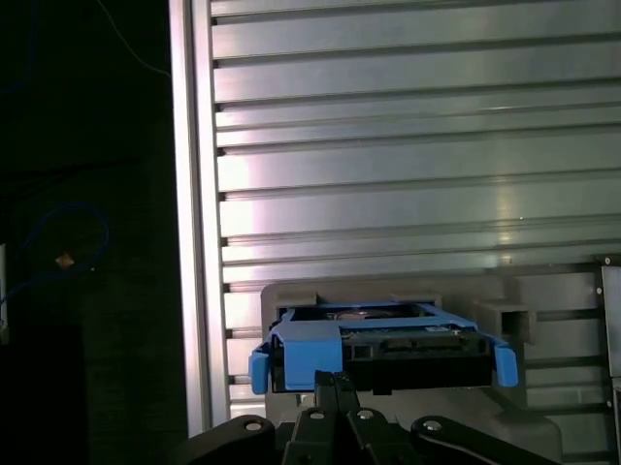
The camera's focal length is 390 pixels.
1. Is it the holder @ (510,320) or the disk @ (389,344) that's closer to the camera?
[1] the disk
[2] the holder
[1] the disk
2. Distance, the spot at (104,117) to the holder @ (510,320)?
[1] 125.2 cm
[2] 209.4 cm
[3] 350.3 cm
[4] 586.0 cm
[1] 125.2 cm
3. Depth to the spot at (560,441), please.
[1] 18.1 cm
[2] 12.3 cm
[1] 18.1 cm
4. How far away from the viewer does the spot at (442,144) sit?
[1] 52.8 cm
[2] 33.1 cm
[2] 33.1 cm
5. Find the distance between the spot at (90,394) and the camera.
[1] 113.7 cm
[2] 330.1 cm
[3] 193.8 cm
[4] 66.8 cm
[1] 113.7 cm
